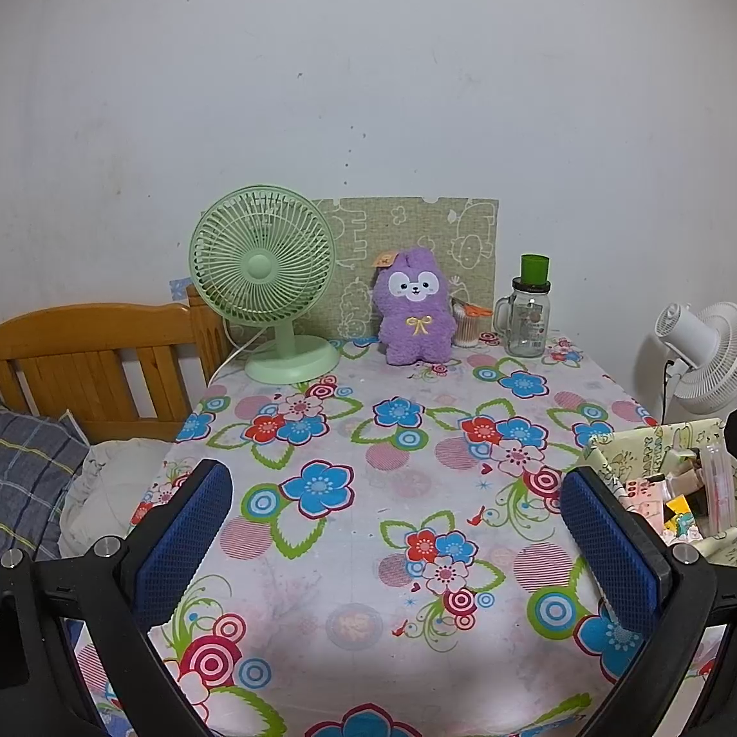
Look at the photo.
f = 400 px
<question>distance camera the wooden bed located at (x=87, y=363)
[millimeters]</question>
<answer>Around 746 millimeters</answer>
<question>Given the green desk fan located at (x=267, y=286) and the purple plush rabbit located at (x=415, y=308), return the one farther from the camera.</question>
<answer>The purple plush rabbit</answer>
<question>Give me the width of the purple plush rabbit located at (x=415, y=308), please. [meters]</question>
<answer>Around 0.135 meters</answer>
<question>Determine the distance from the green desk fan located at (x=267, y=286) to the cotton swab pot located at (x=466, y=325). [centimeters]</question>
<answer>Around 38.8 centimeters</answer>
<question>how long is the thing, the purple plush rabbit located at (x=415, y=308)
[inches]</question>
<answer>Around 8.7 inches</answer>
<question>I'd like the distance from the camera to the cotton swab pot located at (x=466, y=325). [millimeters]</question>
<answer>Around 755 millimeters</answer>
